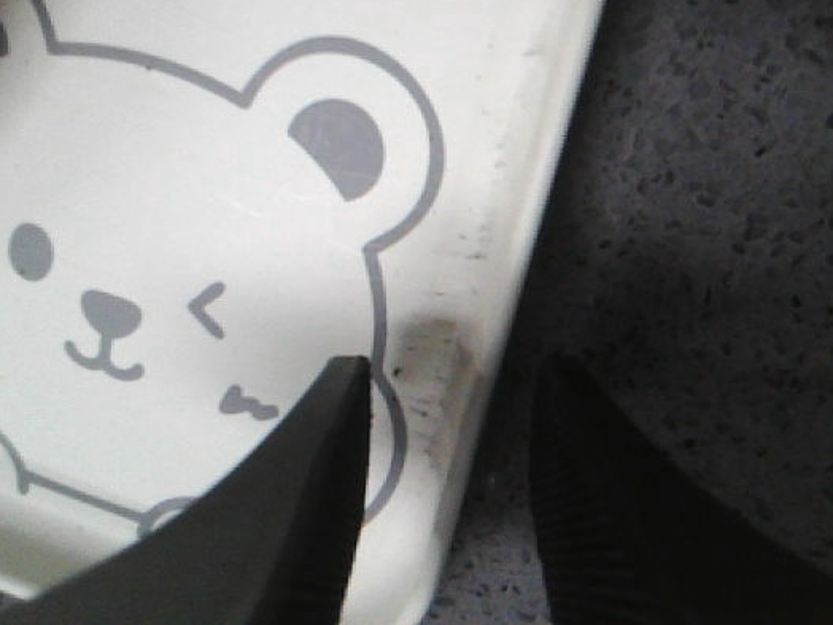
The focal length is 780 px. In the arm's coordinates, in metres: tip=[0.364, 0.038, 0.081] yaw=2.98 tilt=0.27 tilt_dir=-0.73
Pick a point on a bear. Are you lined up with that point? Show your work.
Bear: at (172, 231)
Going straight down, the gripper lands at: (467, 387)
Error right in the image ≈ -0.053 m
Error up in the image ≈ 0.022 m
Image right, in the arm's axes = (cos(yaw), sin(yaw)) = (cos(2.98), sin(2.98)) = (-0.987, 0.161)
Image up, in the arm's axes = (-sin(yaw), cos(yaw)) = (-0.161, -0.987)
Move = error right · image right + error up · image up = -0.053 · (-0.987, 0.161) + 0.022 · (-0.161, -0.987) = (0.049, -0.030) m
Target = tip + move = (0.364, 0.038) + (0.049, -0.030) = (0.413, 0.008) m
Length of the move = √(0.049² + (-0.030)²) = 0.057 m
Lined up (within 0.02 m)? 0.057 ≥ 0.02, so no
